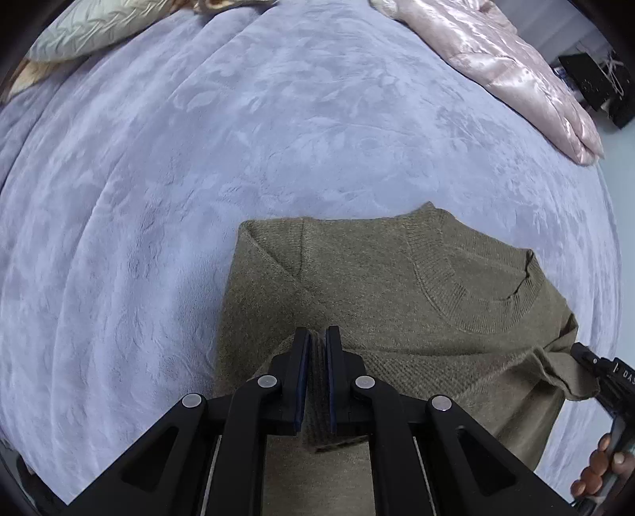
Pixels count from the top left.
Operator: I need the actual distance from the surface at (518, 370) to the surface at (284, 305), not the on-screen one.
Robot: Approx. 22.7 centimetres.
Operator: in the picture how much farther away the surface at (440, 134) is than the surface at (284, 137)
Robot: Approx. 3.0 centimetres.
Operator: What's the z-distance of the surface at (518, 370) from the camera?
Robot: Approx. 16.3 centimetres.
Operator: What is the distance between the camera and the surface at (284, 305)?
Robot: Approx. 14.0 centimetres.
